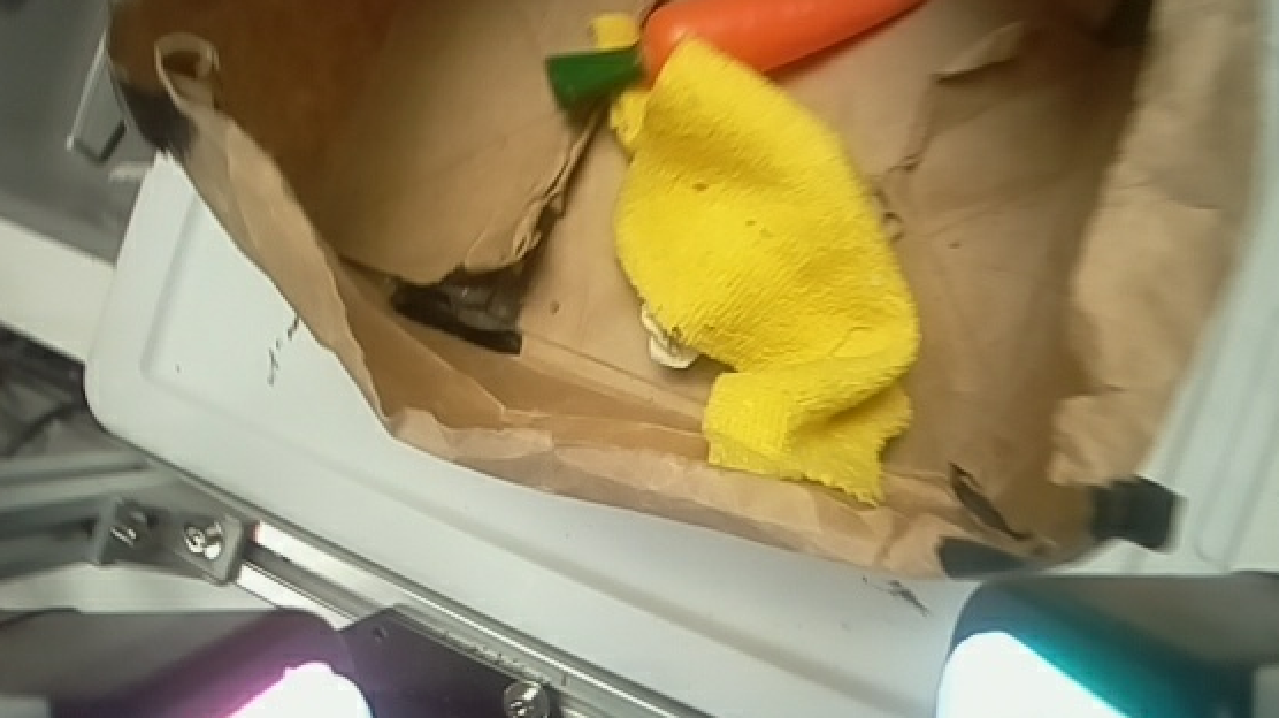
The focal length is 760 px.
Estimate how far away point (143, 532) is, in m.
0.27
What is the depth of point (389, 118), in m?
0.28
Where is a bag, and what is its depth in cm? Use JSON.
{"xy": [261, 196], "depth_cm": 14.6}
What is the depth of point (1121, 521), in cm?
11.8
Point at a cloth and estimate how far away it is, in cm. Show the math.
Location: (771, 261)
Edge pixels: (658, 327), (882, 224)
Span in pixels = √((882 - 658)² + (327 - 224)²) = 247 px
Actual span ≈ 7.0 cm
Depth = focal length · actual span / span in pixels = 760 · 7.0 / 247 = 21.5 cm
